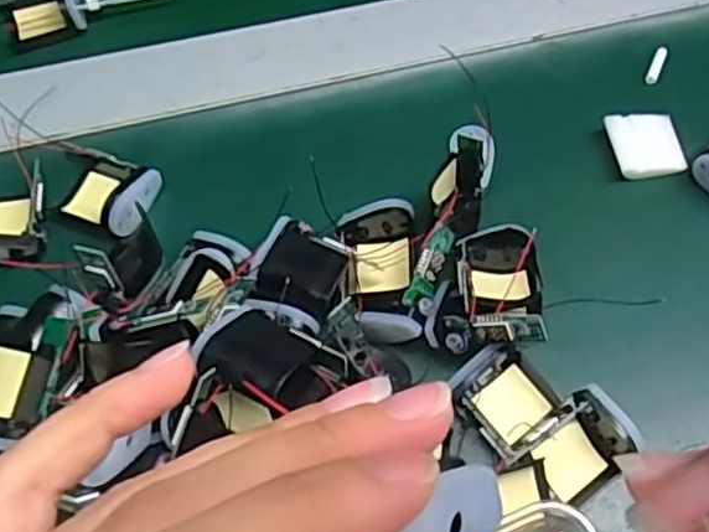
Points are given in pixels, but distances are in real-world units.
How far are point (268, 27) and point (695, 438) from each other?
302 millimetres

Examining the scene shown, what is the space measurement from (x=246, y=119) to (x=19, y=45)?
0.467 ft

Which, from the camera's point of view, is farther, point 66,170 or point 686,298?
point 66,170

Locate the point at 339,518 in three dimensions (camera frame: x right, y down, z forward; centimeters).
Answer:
(-0.2, 3.1, 9.8)

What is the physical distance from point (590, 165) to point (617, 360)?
10.0 centimetres

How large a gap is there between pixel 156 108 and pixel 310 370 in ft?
0.57

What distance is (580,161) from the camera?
37.4cm

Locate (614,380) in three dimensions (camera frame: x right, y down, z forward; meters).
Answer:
(0.114, 0.050, 0.331)

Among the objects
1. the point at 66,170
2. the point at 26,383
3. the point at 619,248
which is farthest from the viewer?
the point at 66,170

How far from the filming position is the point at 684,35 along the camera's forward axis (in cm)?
40.3

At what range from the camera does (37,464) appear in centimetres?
14.0

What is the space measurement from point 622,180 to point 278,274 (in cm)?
17.4

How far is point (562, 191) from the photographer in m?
0.37

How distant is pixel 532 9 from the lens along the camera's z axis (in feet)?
1.38

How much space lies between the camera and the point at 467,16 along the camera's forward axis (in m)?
0.42

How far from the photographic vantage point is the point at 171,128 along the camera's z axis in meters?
0.40

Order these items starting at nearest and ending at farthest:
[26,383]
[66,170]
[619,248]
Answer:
1. [26,383]
2. [619,248]
3. [66,170]

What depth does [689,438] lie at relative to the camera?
1.043 feet

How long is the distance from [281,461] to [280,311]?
0.22m

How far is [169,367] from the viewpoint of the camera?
5.85 inches

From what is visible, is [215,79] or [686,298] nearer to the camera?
[686,298]

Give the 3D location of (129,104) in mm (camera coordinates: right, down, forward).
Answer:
(-115, -83, 405)
